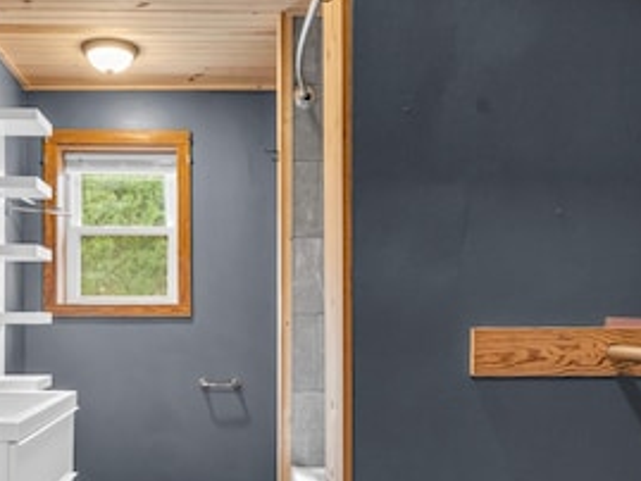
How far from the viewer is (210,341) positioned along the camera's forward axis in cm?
453

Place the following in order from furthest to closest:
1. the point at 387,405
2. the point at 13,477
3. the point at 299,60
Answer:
the point at 299,60
the point at 13,477
the point at 387,405

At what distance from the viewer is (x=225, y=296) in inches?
180

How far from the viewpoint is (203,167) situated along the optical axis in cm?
463

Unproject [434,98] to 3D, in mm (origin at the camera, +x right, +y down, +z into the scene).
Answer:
(223, -278, 1745)

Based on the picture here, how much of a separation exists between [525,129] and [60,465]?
86.4 inches

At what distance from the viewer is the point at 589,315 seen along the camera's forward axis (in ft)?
5.69

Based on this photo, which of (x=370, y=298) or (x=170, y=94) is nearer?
(x=370, y=298)

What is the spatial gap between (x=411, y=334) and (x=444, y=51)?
22.5 inches

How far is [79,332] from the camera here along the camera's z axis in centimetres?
446

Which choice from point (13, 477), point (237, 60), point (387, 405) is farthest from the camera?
point (237, 60)

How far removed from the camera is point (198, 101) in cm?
465

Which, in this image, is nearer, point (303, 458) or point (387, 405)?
point (387, 405)

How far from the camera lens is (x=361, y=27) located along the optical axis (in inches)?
68.4

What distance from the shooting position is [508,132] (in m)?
1.75

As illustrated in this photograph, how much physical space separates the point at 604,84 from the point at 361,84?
1.62 ft

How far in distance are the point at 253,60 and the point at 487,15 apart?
2562 millimetres

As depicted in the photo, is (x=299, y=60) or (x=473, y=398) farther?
(x=299, y=60)

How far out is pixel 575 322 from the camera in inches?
68.1

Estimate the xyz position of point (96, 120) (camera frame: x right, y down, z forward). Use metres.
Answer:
(-1.23, -0.65, 4.58)

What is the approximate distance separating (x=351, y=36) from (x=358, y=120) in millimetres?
166

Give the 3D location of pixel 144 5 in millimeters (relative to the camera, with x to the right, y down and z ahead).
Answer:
(-721, -938, 3454)

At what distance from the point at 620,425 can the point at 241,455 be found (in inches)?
119
